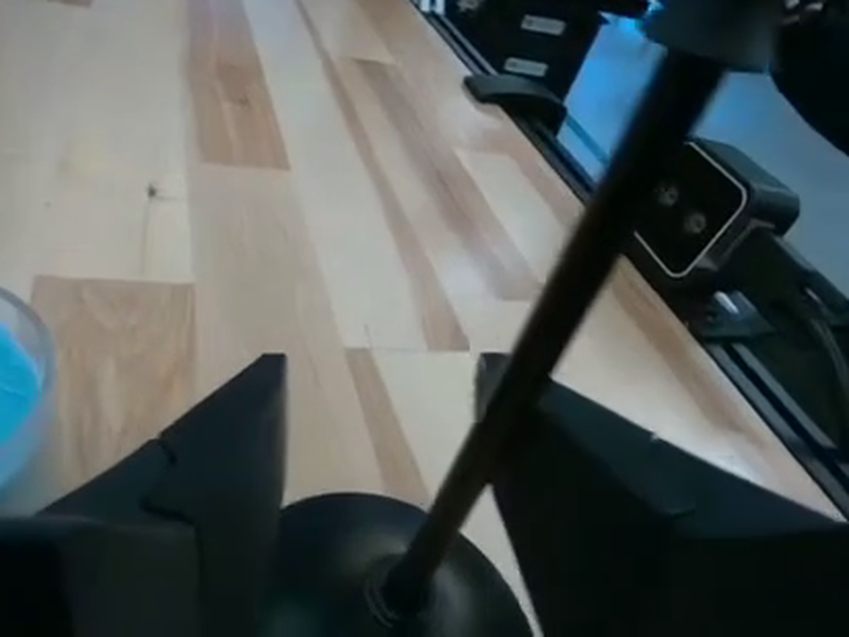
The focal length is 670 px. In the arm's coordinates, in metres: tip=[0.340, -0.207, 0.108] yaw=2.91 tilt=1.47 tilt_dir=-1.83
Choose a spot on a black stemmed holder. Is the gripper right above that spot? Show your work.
Black stemmed holder: pixel (369, 537)
Spot straight below the gripper: (310, 588)
Gap right in the picture ≈ 0.012 m
Gap up in the picture ≈ 0.014 m
Picture right, in the arm's axes = (cos(yaw), sin(yaw)) = (cos(2.91), sin(2.91)) = (-0.973, 0.230)
Picture up, in the arm's axes = (-sin(yaw), cos(yaw)) = (-0.230, -0.973)
Move = gap right × picture right + gap up × picture up = 0.012 × (-0.973, 0.230) + 0.014 × (-0.230, -0.973) = (-0.015, -0.011) m
Target = tip + move = (0.340, -0.207) + (-0.015, -0.011) = (0.325, -0.218) m
Distance to move = √((-0.015)² + (-0.011)²) = 0.019 m
Lined up (within 0.02 m)? 0.019 < 0.02, so yes
